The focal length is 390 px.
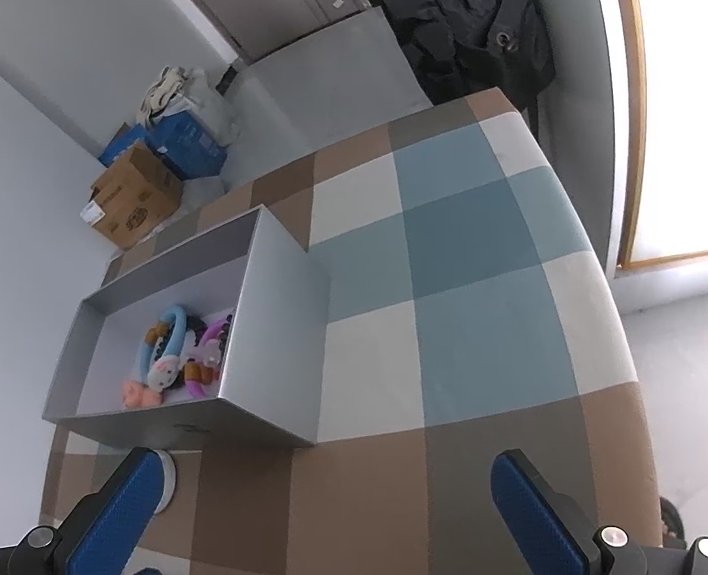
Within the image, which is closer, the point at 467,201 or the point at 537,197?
the point at 537,197

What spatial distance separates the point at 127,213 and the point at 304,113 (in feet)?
2.39

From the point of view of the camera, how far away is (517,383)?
0.467ft

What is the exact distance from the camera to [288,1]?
6.180 feet

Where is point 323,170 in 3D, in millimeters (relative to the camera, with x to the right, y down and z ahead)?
(-22, -90, 291)

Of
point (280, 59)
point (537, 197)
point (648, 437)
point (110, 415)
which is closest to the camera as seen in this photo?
point (648, 437)

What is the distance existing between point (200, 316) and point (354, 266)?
0.12 m

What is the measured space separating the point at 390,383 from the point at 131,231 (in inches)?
46.85

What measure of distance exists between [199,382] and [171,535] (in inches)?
3.64

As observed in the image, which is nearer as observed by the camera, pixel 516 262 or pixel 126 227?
pixel 516 262

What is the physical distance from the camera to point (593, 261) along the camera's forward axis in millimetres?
154

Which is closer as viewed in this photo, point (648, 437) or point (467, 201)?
point (648, 437)

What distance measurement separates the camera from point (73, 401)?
0.21 metres

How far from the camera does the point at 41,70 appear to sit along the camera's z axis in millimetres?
947

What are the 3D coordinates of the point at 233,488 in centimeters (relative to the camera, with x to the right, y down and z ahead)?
(-6.0, 10.0, 17.2)

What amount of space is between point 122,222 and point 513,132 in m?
1.18

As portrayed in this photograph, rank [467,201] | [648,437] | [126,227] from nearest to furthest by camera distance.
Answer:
[648,437], [467,201], [126,227]

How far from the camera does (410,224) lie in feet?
0.71

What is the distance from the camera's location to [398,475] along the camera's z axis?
5.62 inches

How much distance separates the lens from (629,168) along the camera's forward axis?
30.5 cm

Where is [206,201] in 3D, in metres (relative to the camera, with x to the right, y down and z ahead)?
(-0.453, -0.280, 1.155)

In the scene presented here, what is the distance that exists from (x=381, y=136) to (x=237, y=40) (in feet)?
8.03

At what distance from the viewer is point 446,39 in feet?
1.17
